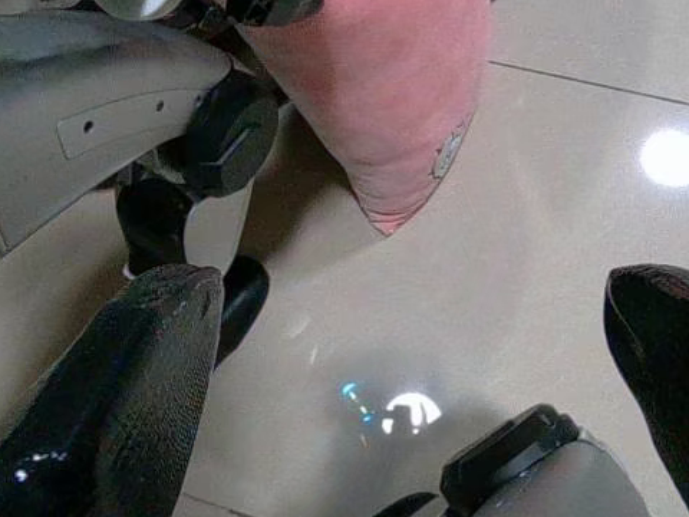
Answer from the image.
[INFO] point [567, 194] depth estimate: 63 centimetres.
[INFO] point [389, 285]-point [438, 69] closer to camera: Point [438, 69].
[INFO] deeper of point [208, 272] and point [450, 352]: Point [450, 352].
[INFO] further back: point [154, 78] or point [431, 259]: Point [431, 259].
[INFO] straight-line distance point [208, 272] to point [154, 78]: 24 centimetres.
